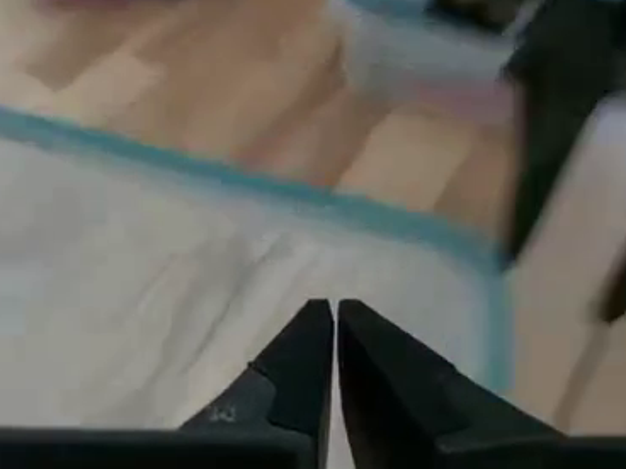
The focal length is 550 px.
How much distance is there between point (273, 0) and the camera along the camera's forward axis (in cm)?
39.6

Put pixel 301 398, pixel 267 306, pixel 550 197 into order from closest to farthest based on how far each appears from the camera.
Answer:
pixel 301 398, pixel 550 197, pixel 267 306

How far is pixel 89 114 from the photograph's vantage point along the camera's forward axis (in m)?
0.313

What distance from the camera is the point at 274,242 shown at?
0.283m

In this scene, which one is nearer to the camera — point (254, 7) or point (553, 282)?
point (553, 282)

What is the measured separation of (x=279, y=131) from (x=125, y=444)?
0.984ft

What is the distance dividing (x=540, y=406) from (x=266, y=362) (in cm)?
21.3

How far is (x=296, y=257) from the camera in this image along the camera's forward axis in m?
0.280

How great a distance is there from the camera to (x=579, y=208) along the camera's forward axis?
12.78 inches

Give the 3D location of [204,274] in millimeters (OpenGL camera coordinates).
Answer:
(-53, -20, -266)

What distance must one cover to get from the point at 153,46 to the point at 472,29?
22.3 cm

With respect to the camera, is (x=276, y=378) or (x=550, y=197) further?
(x=550, y=197)

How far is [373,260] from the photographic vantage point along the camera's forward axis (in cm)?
28.5

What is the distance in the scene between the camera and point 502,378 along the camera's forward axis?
258mm

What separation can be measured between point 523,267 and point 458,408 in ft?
0.812

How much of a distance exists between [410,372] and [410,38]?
27.5 cm

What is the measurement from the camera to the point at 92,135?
30.5 centimetres

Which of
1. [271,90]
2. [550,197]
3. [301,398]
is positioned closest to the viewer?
[301,398]

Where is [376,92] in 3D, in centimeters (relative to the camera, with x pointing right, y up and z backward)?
(4.0, 9.1, -35.7)

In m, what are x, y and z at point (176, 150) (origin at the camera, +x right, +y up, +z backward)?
(-0.078, 0.048, -0.308)

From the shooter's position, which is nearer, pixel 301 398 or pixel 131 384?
pixel 301 398

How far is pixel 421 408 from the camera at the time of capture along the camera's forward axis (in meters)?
0.066

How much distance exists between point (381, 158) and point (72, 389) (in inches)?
8.09
